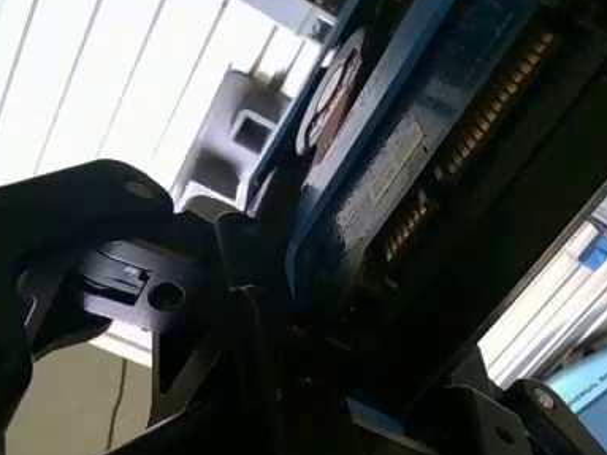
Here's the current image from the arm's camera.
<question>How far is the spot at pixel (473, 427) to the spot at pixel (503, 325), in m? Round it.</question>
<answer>~0.54 m.</answer>
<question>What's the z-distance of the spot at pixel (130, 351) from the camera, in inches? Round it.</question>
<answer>~24 in.</answer>
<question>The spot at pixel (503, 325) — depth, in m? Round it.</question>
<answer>~0.59 m.</answer>
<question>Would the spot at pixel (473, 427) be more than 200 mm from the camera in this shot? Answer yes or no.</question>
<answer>No.</answer>
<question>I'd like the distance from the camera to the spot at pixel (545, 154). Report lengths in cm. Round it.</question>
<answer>~8 cm.</answer>
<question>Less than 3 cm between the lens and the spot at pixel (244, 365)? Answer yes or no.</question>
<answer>No.</answer>
